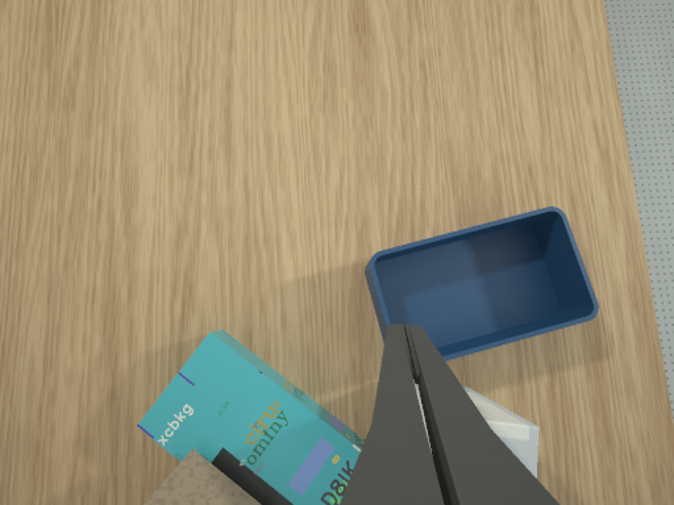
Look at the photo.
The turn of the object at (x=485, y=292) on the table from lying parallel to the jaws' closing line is 17°.
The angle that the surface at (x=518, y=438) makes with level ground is 0°.
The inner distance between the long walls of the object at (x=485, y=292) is 7 centimetres.
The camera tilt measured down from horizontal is 81°.
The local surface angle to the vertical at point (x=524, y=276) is 90°.
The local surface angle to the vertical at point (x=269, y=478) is 90°.
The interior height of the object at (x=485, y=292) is 3 centimetres.
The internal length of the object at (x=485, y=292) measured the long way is 12 centimetres.
